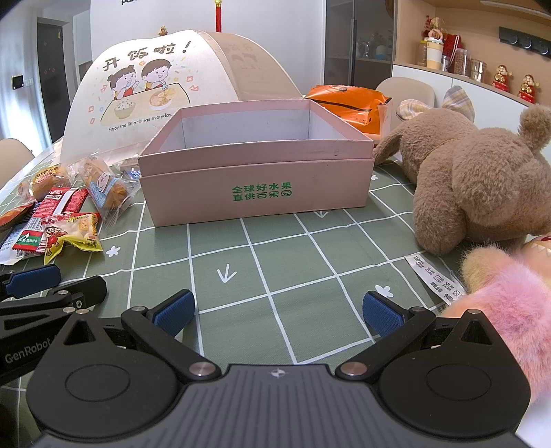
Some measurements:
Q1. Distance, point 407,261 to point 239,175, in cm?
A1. 15

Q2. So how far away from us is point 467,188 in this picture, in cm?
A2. 13

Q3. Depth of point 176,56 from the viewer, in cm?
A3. 35

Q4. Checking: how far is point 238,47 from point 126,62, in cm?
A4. 27

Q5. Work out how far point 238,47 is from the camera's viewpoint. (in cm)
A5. 49

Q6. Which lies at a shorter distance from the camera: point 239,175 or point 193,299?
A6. point 193,299

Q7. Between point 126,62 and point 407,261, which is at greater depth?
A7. point 126,62

